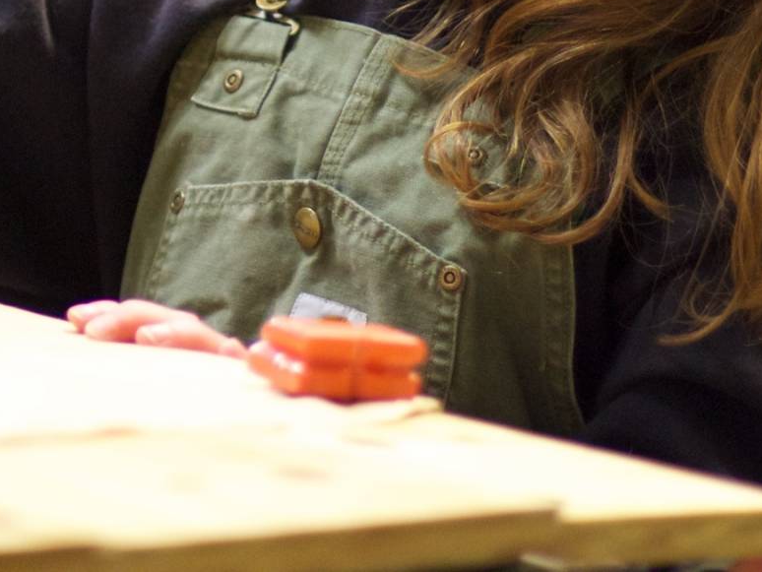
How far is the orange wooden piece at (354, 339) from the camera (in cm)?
148.1
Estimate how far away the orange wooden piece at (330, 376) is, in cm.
148.1
